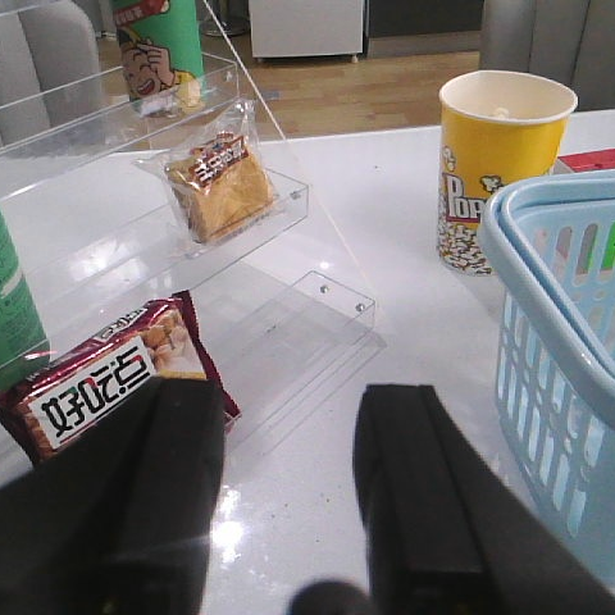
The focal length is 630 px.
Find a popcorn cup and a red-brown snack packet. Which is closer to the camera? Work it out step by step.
Popcorn cup: at (486, 160), depth ≈ 57.0 cm
Red-brown snack packet: at (60, 400), depth ≈ 38.2 cm
Compare the depths: 38.2 < 57.0
Answer: red-brown snack packet
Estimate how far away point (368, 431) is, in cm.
10.0
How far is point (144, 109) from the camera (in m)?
0.494
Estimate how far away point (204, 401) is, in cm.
10.6
